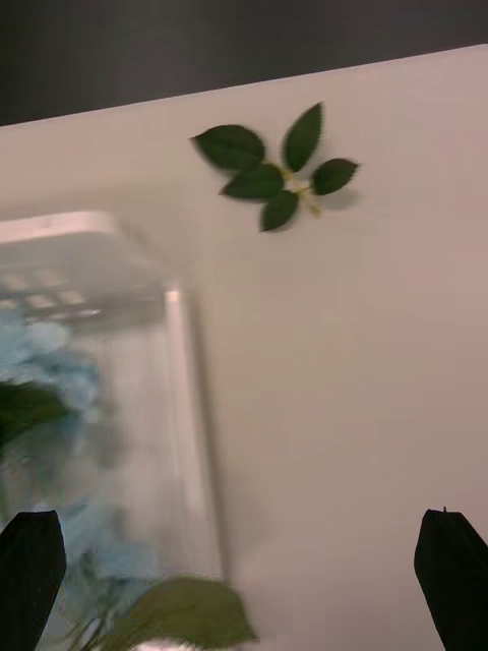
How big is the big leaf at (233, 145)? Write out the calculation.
True size ≈ 5.2 cm
Opposite edges: (205, 155), (258, 137)
Size in pixels = sqrt((258 - 205)^2 + (155 - 137)^2) = 56 px
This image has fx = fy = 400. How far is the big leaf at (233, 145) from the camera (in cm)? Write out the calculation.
Distance from the camera = focal length * true size / size in pixels = 400 * 5.2 / 56 = 37.1 cm
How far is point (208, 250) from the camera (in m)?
0.361
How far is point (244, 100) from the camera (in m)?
0.393
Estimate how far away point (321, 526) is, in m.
0.315
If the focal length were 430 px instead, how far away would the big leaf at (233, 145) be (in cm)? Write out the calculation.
Distance from the camera = focal length * true size / size in pixels = 430 * 5.2 / 56 = 39.9 cm
